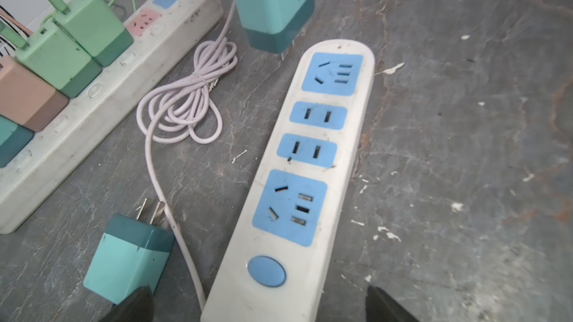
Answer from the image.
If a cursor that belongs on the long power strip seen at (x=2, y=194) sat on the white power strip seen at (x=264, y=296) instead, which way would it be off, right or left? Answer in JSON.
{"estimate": "right"}
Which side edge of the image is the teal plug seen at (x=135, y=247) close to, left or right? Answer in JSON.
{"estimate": "left"}
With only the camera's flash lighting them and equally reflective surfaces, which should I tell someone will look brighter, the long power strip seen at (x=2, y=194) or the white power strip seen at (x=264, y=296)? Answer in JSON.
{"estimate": "the white power strip"}
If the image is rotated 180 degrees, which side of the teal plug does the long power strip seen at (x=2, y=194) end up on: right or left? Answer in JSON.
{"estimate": "right"}
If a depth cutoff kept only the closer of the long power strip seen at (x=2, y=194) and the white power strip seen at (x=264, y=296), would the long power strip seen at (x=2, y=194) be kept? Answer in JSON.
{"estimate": "no"}
